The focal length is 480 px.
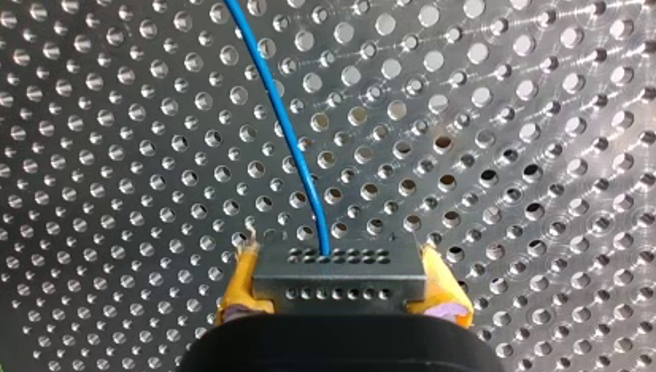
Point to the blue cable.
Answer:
(285,126)

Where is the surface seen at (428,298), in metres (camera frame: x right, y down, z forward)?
(0.023, 0.026, 0.111)

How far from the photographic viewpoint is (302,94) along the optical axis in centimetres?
24.5

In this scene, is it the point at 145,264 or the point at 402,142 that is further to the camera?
the point at 145,264

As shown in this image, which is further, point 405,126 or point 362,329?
point 405,126

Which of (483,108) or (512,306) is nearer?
(483,108)

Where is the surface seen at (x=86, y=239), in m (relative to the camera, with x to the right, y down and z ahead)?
(-0.149, 0.033, 0.296)

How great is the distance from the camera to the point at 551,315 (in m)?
0.254

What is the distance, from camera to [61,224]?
0.974 ft

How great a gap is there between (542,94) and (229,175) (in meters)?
0.166

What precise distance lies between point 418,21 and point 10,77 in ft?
0.750

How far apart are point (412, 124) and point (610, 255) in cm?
11.9

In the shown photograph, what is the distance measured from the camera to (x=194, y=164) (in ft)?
0.878

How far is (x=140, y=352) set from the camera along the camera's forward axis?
31.8 cm

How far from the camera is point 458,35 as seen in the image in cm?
22.3

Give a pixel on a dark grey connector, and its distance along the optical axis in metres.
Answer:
(339, 280), 0.109 metres

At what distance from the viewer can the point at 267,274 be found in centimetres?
11.0

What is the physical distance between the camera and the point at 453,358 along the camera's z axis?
76 millimetres
